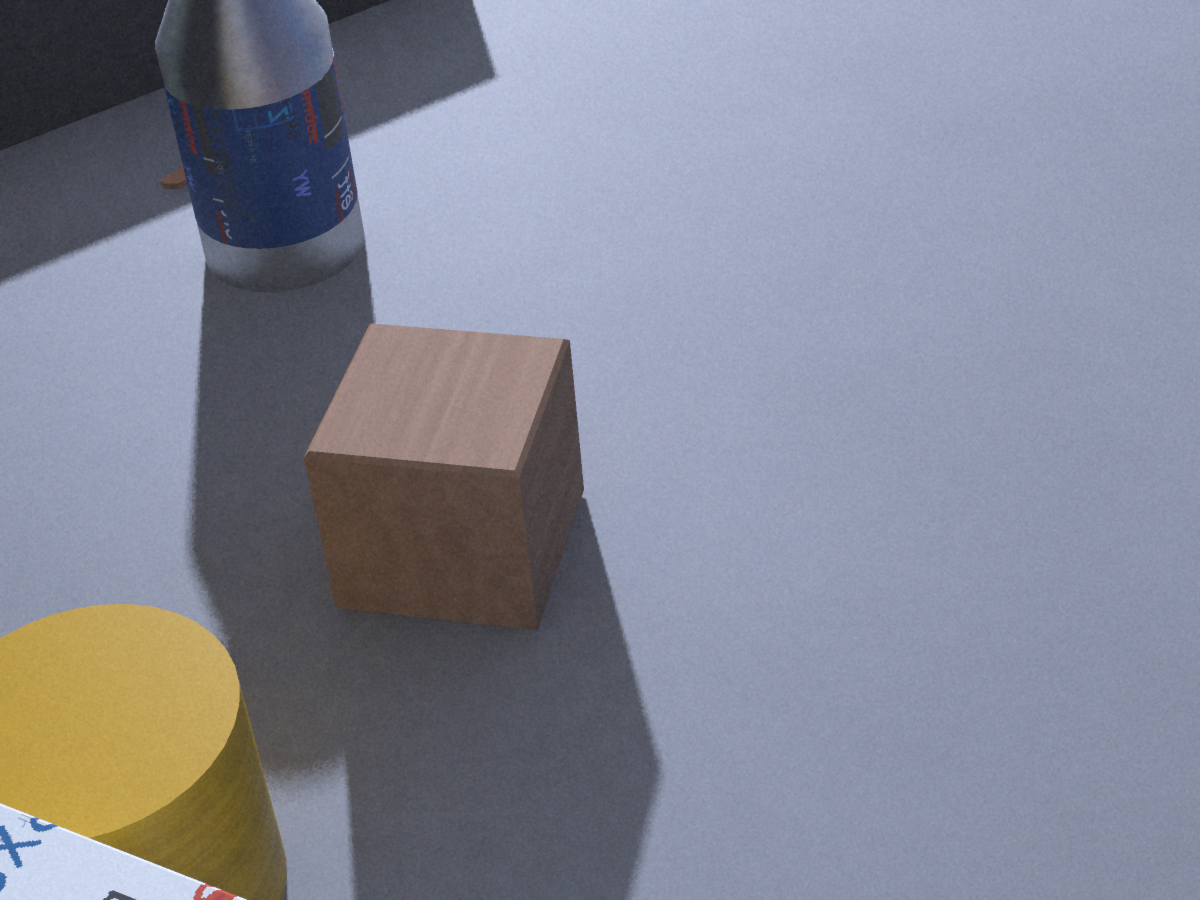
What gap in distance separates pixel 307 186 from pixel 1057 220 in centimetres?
21.0

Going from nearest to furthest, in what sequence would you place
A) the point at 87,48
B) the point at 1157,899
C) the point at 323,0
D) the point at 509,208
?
the point at 1157,899 → the point at 509,208 → the point at 87,48 → the point at 323,0

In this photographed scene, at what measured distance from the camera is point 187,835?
36.1 cm

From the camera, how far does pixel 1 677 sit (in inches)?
14.94

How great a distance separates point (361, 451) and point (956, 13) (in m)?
0.32

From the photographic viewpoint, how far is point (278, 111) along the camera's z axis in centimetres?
52.6

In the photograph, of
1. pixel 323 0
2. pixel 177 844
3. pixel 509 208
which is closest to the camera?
pixel 177 844

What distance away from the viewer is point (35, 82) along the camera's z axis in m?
0.62

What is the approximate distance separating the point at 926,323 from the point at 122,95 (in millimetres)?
280

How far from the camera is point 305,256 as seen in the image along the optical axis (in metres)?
0.56

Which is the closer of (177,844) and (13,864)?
(13,864)

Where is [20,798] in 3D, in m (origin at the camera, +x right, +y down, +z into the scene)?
(-0.104, 0.062, 0.356)

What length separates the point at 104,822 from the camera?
35.1 cm

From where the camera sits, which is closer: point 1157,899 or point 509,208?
point 1157,899

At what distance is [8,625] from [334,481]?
0.306 ft

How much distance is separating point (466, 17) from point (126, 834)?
1.285ft

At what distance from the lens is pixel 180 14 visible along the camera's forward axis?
20.37 inches

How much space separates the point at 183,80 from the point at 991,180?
0.23 metres

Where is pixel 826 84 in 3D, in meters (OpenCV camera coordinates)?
(0.071, -0.115, 0.627)

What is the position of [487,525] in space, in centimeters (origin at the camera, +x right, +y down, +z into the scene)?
(-2.5, 1.6, 43.3)

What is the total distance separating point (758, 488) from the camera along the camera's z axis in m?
0.48

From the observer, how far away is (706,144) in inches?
23.82
